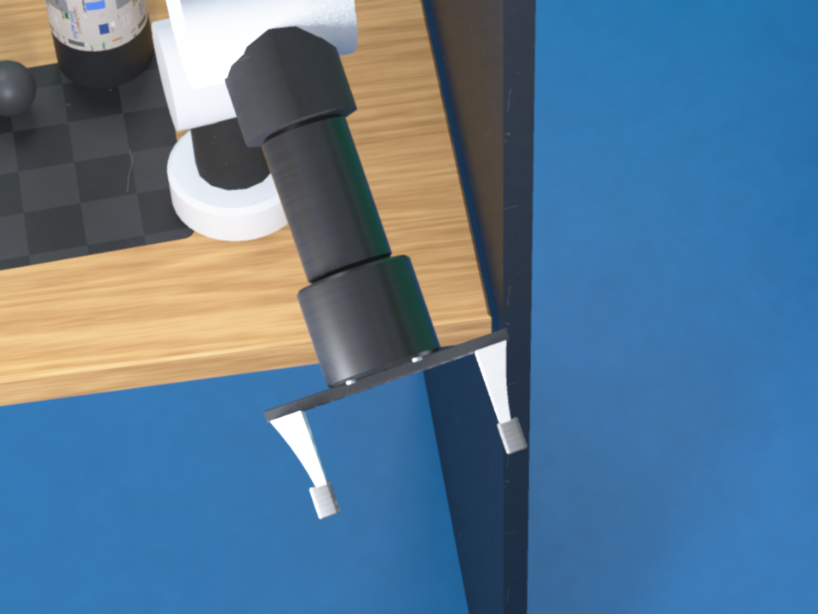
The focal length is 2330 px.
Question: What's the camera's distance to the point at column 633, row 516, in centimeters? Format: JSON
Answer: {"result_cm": 238}

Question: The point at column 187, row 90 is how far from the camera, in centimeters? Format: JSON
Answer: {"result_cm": 158}

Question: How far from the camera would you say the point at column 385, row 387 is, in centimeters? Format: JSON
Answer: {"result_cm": 249}

